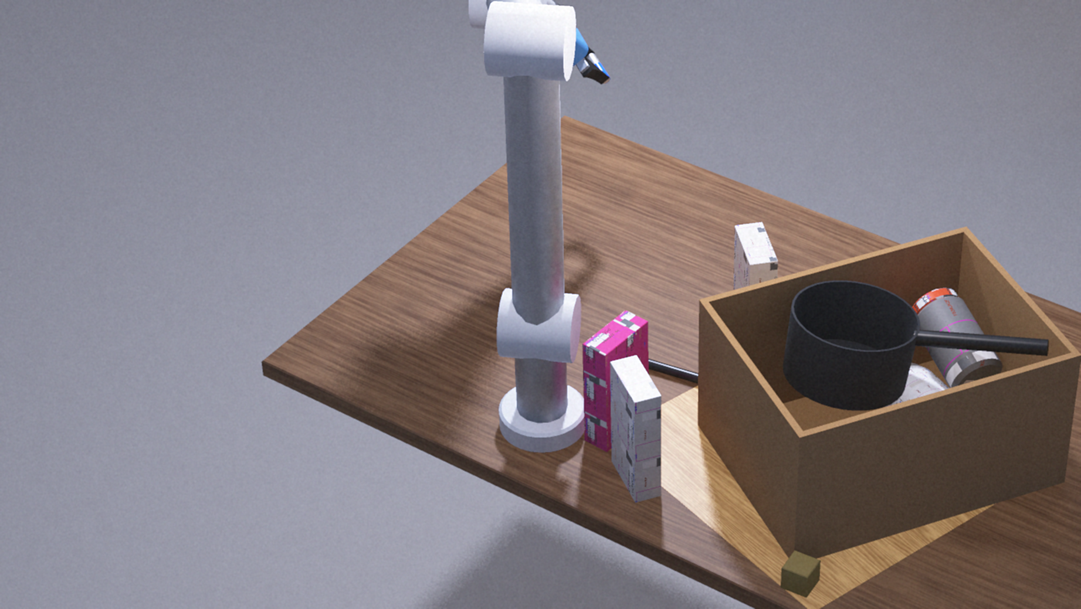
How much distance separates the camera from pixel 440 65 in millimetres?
5730

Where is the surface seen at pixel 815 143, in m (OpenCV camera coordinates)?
(0.591, -0.345, 5.448)

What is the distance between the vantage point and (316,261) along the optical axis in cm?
517.1

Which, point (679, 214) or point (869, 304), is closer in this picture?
point (869, 304)

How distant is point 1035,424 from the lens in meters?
3.293

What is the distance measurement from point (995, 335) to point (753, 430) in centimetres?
33.7

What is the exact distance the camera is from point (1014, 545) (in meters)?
3.293

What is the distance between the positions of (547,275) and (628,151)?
74.8cm

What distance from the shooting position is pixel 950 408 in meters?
3.212

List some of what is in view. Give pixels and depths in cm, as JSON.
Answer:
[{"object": "pot", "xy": [867, 328], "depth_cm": 343.0}, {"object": "jar", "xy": [954, 319], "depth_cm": 334.4}]

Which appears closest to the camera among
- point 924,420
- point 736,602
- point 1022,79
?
point 924,420

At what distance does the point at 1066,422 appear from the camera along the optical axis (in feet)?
10.871

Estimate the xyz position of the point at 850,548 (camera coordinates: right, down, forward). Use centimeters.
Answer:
(40.3, 31.6, 329.7)

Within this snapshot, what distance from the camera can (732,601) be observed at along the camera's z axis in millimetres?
4380

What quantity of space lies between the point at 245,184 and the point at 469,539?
1.207m

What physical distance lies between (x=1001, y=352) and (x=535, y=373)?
63.3 centimetres

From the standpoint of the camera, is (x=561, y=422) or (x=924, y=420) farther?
(x=561, y=422)

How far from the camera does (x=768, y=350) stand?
3.450 metres
